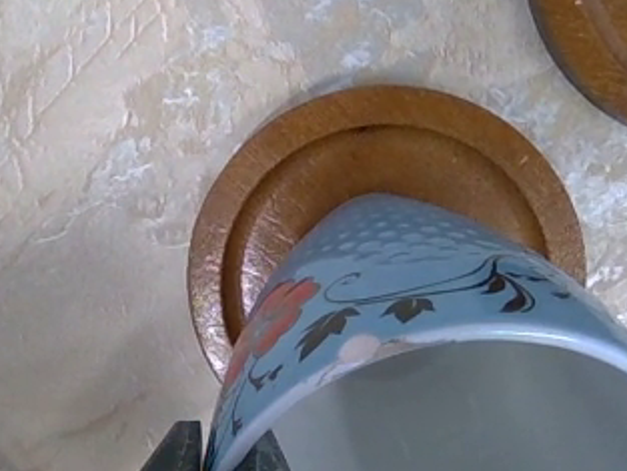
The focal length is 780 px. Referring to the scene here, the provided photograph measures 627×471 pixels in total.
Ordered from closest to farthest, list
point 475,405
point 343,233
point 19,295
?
point 343,233
point 475,405
point 19,295

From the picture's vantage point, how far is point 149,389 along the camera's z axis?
24.0 centimetres

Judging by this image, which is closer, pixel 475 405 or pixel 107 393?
pixel 475 405

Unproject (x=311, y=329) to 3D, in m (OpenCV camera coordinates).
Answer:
(0.000, 0.014, 0.117)

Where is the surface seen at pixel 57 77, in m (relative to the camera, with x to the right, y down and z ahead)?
(-0.074, -0.045, 0.224)

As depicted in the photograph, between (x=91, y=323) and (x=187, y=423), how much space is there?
0.113 meters

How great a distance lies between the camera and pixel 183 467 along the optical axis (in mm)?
111

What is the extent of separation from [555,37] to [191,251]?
4.38 inches

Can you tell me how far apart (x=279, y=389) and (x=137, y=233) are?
13.2cm

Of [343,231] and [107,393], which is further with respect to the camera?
[107,393]

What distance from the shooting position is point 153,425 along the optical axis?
0.243 m

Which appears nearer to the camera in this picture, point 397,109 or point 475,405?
point 475,405

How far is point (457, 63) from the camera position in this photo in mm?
217

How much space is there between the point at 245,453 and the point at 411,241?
51 mm

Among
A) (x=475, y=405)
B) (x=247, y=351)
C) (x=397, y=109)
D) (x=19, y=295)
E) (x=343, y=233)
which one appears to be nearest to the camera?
(x=247, y=351)

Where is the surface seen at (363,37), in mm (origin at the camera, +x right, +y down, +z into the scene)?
(13, -53, 217)

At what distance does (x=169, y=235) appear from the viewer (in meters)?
0.231

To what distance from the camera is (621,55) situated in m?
0.206

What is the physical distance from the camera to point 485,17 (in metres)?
0.214

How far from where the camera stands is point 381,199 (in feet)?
0.657

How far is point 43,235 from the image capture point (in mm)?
233

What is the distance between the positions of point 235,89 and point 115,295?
72 millimetres

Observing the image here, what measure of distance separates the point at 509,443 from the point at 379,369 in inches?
1.84
